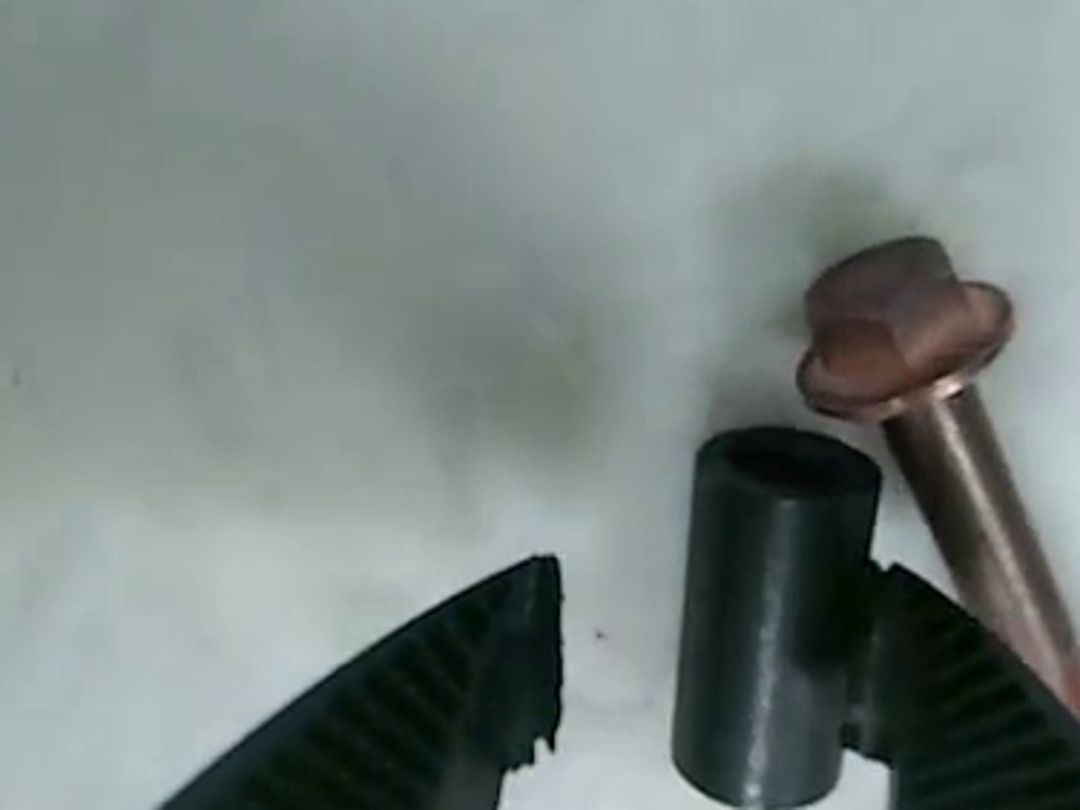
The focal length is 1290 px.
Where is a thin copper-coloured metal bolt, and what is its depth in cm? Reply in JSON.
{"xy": [963, 452], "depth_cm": 12.4}
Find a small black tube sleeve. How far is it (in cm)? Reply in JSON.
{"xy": [776, 616], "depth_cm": 11.7}
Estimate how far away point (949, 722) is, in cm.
10.3
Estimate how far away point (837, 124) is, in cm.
12.4
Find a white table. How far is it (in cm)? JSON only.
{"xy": [124, 41], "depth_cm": 11.7}
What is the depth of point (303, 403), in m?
0.128
